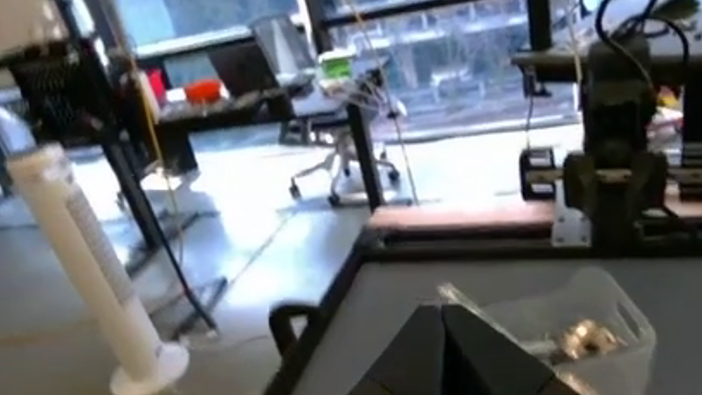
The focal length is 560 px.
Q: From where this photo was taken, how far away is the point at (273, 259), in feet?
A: About 8.9 feet.
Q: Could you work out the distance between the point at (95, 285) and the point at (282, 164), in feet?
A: About 6.1 feet.
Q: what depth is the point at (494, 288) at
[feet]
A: About 2.3 feet.
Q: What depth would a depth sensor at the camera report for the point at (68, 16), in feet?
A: About 11.1 feet.
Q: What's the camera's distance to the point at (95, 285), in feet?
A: About 6.2 feet.
